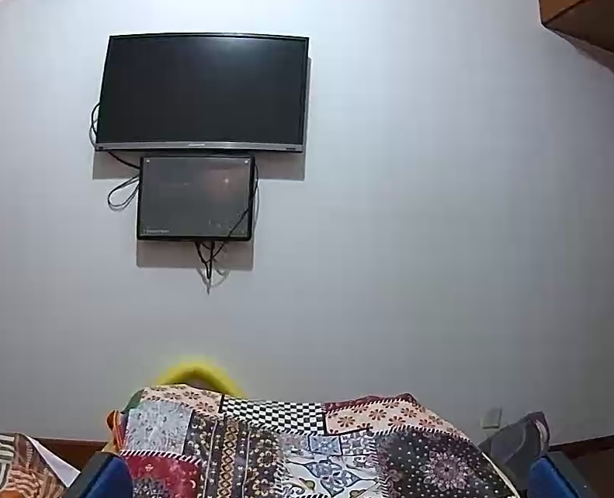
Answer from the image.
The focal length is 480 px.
How far off is pixel [189, 268] from whoever took this picture, in metres? Reply in plain English. -> Estimated at 1.67m.
How far from the camera would you say pixel [195, 371] is, in metres? Reply in plain English. -> Estimated at 1.68m.
Roughly how far is pixel [195, 371] from pixel [44, 43] in the actual scene, in metres? Reply in plain English. -> My estimate is 1.45m.
4m — is pixel [44, 43] closer than that to the camera? (yes/no) -> yes
Measure the straight-line distance from pixel [123, 219] to pixel [189, 268]. Measure in metres. Reply in plain English. -> My estimate is 0.30m.
Range to pixel [60, 86], in metres? Reply in plain English. -> I'd say 1.59m.
What is the distance between the camera and pixel [123, 219], in metres? Reply in plain English. -> Depth: 1.64m.
